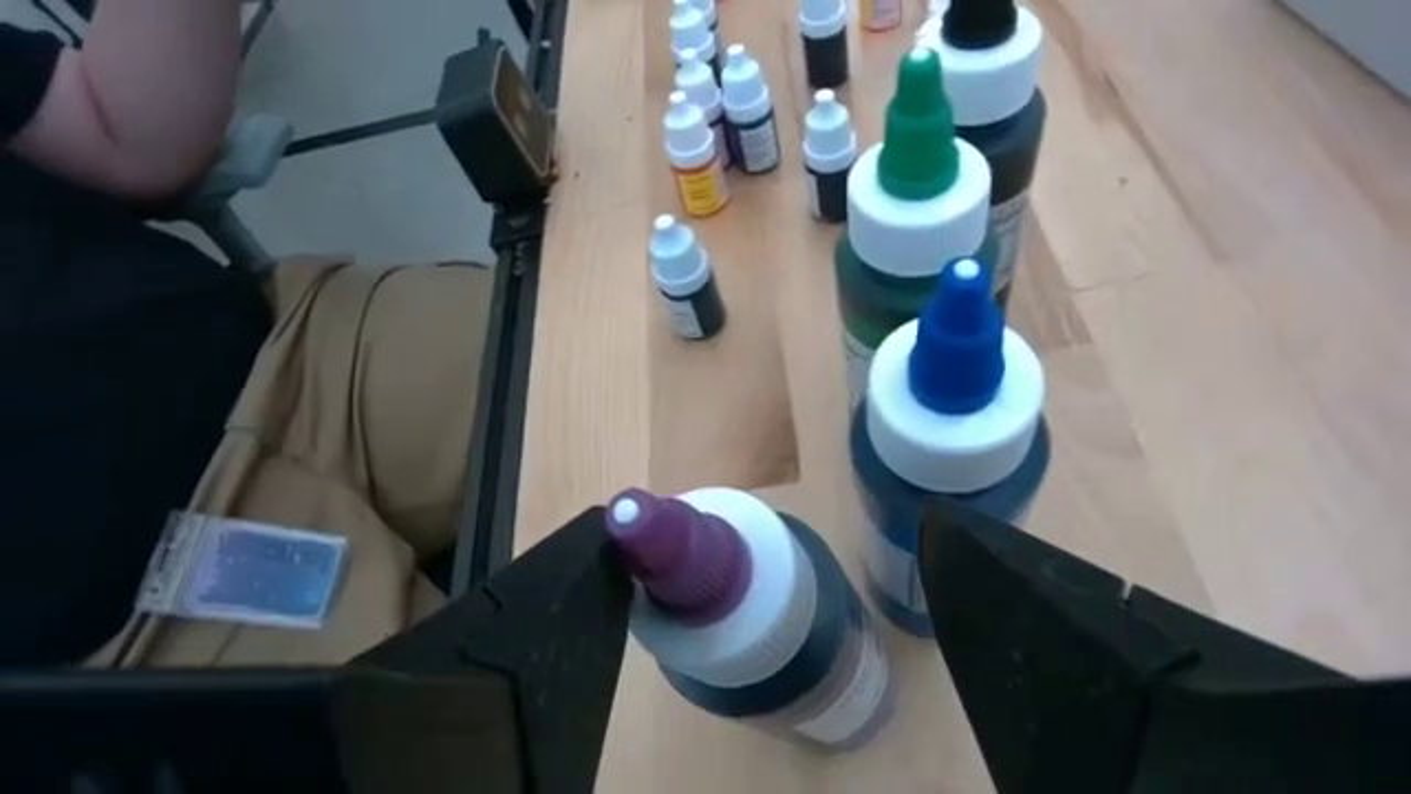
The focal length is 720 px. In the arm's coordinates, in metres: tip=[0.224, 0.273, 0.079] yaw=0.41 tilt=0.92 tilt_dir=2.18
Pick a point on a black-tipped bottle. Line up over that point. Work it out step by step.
Black-tipped bottle: pixel (986, 65)
Spot straight below the gripper: (779, 526)
Error right in the picture ≈ 0.049 m
Error up in the picture ≈ 0.101 m
Picture right, in the arm's axes = (cos(yaw), sin(yaw)) = (cos(0.41), sin(0.41)) = (0.917, 0.399)
Picture up, in the arm's axes = (-sin(yaw), cos(yaw)) = (-0.399, 0.917)
Move = error right × picture right + error up × picture up = 0.049 × (0.917, 0.399) + 0.101 × (-0.399, 0.917) = (0.005, 0.112) m
Target = tip + move = (0.224, 0.273) + (0.005, 0.112) = (0.229, 0.385) m
Distance to move = √(0.005² + 0.112²) = 0.112 m
Lined up before the move (within 0.02 m)? 0.112 ≥ 0.02, so no
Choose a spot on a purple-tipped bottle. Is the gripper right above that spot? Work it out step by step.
Purple-tipped bottle: pixel (739, 607)
Spot straight below the gripper: (779, 526)
Error right in the picture ≈ -0.006 m
Error up in the picture ≈ -0.012 m
Picture right, in the arm's axes = (cos(yaw), sin(yaw)) = (cos(0.41), sin(0.41)) = (0.917, 0.399)
Picture up, in the arm's axes = (-sin(yaw), cos(yaw)) = (-0.399, 0.917)
Move = error right × picture right + error up × picture up = -0.006 × (0.917, 0.399) + (-0.012) × (-0.399, 0.917) = (-0.001, -0.013) m
Target = tip + move = (0.224, 0.273) + (-0.001, -0.013) = (0.223, 0.260) m
Distance to move = √((-0.001)² + (-0.013)²) = 0.013 m
Lined up (within 0.02 m)? 0.013 < 0.02, so yes
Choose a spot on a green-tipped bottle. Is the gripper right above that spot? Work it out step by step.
Green-tipped bottle: pixel (916, 210)
Spot straight below the gripper: (779, 526)
Error right in the picture ≈ 0.029 m
Error up in the picture ≈ 0.059 m
Picture right, in the arm's axes = (cos(yaw), sin(yaw)) = (cos(0.41), sin(0.41)) = (0.917, 0.399)
Picture up, in the arm's axes = (-sin(yaw), cos(yaw)) = (-0.399, 0.917)
Move = error right × picture right + error up × picture up = 0.029 × (0.917, 0.399) + 0.059 × (-0.399, 0.917) = (0.003, 0.066) m
Target = tip + move = (0.224, 0.273) + (0.003, 0.066) = (0.227, 0.339) m
Distance to move = √(0.003² + 0.066²) = 0.066 m
Lined up (within 0.02 m)? 0.066 ≥ 0.02, so no
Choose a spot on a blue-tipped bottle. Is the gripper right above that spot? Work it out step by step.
Blue-tipped bottle: pixel (949, 477)
Spot straight below the gripper: (779, 526)
Error right in the picture ≈ 0.027 m
Error up in the picture ≈ 0.012 m
Picture right, in the arm's axes = (cos(yaw), sin(yaw)) = (cos(0.41), sin(0.41)) = (0.917, 0.399)
Picture up, in the arm's axes = (-sin(yaw), cos(yaw)) = (-0.399, 0.917)
Move = error right × picture right + error up × picture up = 0.027 × (0.917, 0.399) + 0.012 × (-0.399, 0.917) = (0.020, 0.022) m
Target = tip + move = (0.224, 0.273) + (0.020, 0.022) = (0.244, 0.295) m
Distance to move = √(0.020² + 0.022²) = 0.030 m
Lined up (within 0.02 m)? 0.030 ≥ 0.02, so no
